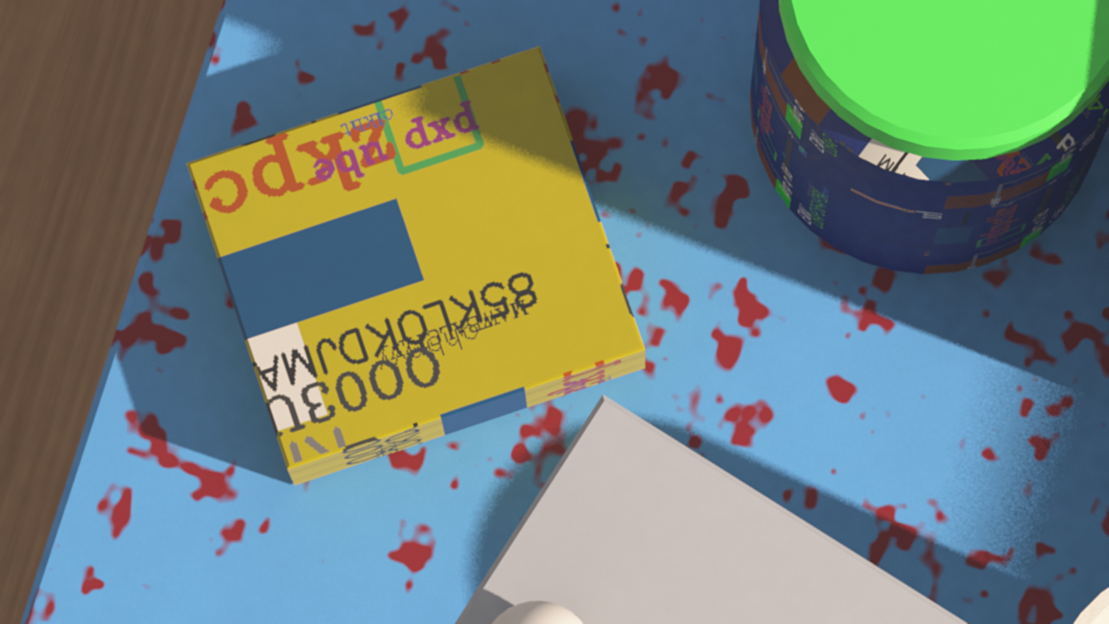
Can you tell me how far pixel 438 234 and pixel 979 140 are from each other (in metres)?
0.159

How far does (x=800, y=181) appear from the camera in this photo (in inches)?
45.05

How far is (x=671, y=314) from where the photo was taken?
1.185m

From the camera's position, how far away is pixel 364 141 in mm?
1166

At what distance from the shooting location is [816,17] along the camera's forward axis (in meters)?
1.063

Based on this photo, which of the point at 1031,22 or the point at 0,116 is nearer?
the point at 1031,22

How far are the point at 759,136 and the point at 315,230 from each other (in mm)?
108

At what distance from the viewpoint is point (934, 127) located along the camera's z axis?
1058mm

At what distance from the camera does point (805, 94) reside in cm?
107.8

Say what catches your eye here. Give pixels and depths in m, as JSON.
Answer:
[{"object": "box", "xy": [417, 265], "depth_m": 1.160}]

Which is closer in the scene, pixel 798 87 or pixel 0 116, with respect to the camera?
pixel 798 87

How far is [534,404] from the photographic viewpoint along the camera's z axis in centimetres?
117.9

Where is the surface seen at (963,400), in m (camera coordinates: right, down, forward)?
(0.098, 0.021, 1.180)

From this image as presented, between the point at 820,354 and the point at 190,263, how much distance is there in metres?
0.153

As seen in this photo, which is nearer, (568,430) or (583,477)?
(583,477)

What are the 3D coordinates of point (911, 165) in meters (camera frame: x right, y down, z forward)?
(0.078, -0.032, 1.075)

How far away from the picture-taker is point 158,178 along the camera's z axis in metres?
1.828

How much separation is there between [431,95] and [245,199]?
5.0 cm
